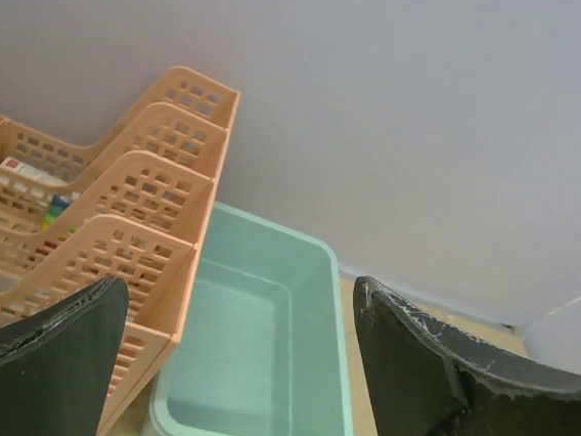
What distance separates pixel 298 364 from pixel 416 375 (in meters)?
0.54

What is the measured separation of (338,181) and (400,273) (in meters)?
0.28

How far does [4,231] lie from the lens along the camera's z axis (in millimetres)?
468

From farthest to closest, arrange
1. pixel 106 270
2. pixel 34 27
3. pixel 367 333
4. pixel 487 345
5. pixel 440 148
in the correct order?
pixel 440 148 > pixel 34 27 > pixel 106 270 > pixel 367 333 > pixel 487 345

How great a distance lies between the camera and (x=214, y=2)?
0.47m

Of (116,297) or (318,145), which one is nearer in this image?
(116,297)

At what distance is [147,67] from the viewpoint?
51.6 cm

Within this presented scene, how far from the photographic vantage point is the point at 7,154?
0.58 meters

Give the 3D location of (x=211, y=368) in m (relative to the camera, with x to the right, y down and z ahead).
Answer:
(-0.106, 0.201, 0.580)

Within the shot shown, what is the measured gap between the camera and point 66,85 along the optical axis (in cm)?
53.0

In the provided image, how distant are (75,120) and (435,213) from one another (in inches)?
22.11

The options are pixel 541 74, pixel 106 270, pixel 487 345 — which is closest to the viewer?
pixel 487 345

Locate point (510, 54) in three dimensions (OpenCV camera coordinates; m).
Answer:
(0.258, -0.192, 0.528)

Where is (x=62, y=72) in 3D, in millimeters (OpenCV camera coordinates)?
(-279, -178, 516)

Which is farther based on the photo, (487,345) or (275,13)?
(275,13)

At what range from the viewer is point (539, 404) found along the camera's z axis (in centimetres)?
5.4

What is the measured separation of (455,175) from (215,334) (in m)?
0.42

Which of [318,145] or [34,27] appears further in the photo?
[318,145]

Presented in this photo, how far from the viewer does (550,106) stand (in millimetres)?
585

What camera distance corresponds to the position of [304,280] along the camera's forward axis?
64.9 cm

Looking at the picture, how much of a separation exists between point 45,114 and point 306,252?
400 millimetres

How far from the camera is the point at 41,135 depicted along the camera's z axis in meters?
0.57

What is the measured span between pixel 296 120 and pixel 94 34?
10.39 inches
